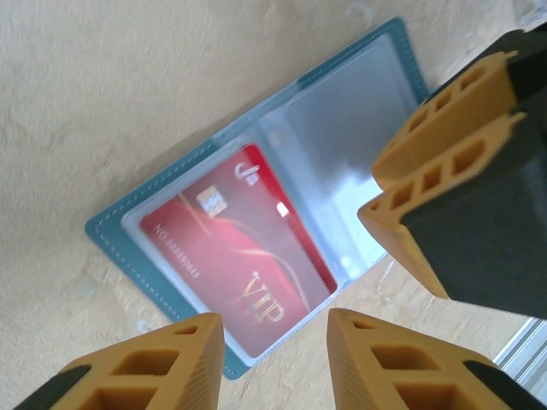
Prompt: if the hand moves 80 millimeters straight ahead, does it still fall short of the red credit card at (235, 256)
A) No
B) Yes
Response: A

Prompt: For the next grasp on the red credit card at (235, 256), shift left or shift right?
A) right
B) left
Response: B

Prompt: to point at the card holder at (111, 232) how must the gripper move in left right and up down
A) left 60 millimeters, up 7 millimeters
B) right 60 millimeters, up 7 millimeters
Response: A

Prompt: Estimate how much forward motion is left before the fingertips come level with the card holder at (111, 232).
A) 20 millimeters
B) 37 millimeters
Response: B

